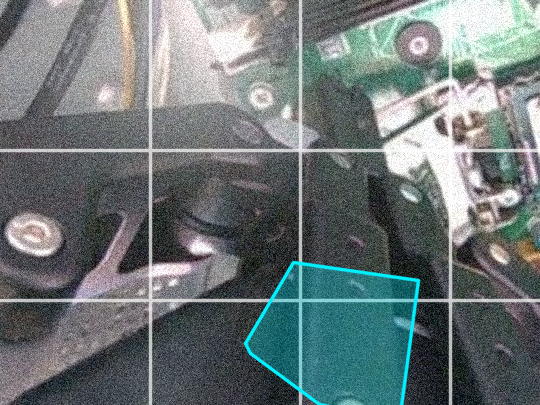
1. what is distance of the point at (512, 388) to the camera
7.9 cm
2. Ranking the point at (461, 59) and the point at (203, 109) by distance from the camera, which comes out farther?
The point at (461, 59)
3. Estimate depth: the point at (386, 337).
7.8 cm
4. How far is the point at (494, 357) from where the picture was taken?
8.3 cm
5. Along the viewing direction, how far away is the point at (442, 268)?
9.8 cm
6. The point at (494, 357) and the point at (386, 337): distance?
1.7 cm
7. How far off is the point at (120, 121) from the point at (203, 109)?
1.9 cm
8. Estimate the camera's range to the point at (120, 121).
9.9 cm
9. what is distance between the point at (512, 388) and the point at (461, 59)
10.4 cm
